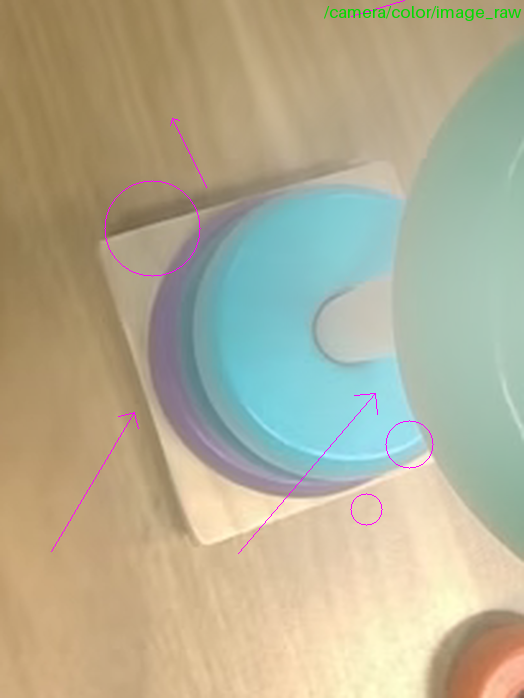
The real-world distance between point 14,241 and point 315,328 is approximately 10.7 cm.
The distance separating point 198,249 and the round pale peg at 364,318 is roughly 7.7 cm.
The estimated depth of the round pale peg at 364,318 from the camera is 18.3 cm.
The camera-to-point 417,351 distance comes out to 8.5 cm.
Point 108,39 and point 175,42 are 1.9 cm apart.
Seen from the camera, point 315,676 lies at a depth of 28.3 cm.
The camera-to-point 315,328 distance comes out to 21.1 cm.
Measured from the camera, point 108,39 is 28.8 cm away.
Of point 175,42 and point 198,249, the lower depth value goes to point 198,249.
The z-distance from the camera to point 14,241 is 28.0 cm.
